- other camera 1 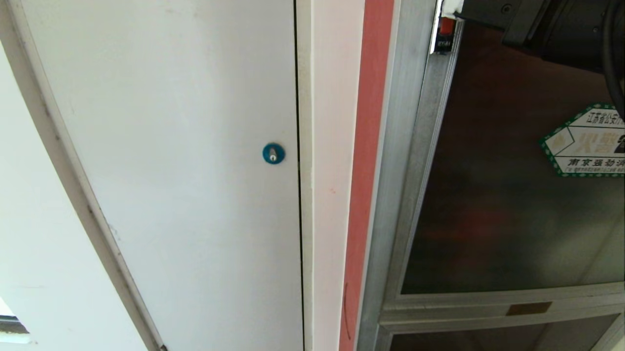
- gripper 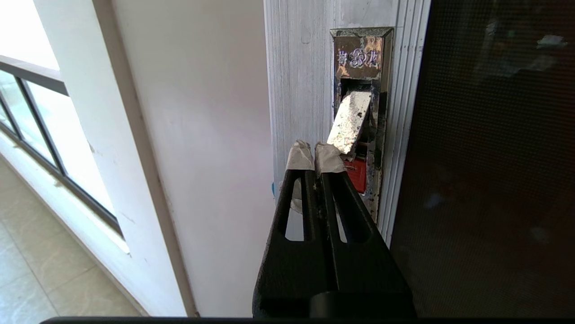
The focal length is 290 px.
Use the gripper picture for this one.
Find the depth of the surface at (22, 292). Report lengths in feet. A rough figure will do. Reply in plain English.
The camera is 6 feet from the surface at (22, 292).

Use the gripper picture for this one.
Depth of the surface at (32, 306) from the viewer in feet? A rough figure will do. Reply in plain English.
I'd say 5 feet.

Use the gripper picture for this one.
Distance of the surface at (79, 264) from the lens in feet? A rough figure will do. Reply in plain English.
Approximately 6 feet.

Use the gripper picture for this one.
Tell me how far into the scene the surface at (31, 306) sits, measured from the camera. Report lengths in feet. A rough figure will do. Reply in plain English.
I'd estimate 5 feet.

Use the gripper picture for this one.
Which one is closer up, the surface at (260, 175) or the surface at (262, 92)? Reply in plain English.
The closer one is the surface at (262, 92).

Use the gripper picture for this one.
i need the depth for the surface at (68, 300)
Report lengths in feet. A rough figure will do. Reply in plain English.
It's 5 feet away.

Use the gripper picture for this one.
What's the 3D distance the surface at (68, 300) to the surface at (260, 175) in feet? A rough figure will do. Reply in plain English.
It's about 6 feet.

